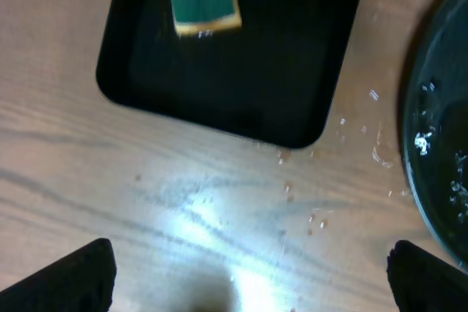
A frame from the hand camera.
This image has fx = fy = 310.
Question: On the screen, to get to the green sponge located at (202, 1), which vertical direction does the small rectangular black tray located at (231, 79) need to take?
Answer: up

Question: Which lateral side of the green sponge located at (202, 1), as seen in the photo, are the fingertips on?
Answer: right

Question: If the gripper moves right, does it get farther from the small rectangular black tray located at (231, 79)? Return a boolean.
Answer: True

